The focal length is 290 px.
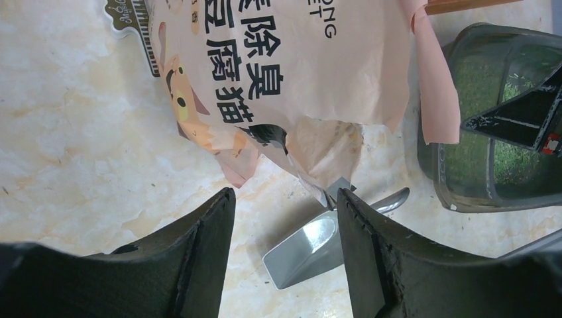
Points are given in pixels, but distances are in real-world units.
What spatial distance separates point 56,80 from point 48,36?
0.045m

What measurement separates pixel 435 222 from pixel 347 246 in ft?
1.432

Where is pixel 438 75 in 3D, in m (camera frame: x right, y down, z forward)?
(0.066, -0.036, 0.123)

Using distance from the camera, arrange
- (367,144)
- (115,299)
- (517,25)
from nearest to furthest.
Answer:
(115,299), (367,144), (517,25)

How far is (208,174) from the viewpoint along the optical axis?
360 mm

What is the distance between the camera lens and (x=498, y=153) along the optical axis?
51.4 cm

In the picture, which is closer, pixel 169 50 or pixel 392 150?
pixel 169 50

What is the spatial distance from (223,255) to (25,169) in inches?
11.96

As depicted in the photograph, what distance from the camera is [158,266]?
0.062 meters

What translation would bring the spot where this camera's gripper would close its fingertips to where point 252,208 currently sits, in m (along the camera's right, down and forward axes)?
(-0.044, 0.046, 0.233)

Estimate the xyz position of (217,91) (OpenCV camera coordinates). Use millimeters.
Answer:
(-47, -47, 196)

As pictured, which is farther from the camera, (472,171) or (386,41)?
(472,171)

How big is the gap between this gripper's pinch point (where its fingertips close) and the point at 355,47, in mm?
88

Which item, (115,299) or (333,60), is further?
(333,60)

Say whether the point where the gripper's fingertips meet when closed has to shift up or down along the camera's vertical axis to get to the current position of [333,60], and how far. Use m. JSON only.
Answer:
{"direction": "up", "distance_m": 0.075}

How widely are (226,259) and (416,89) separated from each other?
43.1 centimetres

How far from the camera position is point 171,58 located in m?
0.230

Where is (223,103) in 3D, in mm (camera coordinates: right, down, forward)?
(-43, -38, 196)

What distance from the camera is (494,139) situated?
0.328 metres

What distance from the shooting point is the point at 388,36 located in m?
0.144

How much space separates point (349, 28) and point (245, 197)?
0.270m

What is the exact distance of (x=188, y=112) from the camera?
0.746 feet

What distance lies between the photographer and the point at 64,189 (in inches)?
12.24

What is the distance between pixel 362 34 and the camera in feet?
0.491

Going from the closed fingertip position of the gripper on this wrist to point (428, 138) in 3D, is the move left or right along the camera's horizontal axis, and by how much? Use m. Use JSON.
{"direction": "right", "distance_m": 0.065}

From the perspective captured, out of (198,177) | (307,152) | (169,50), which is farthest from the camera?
(198,177)
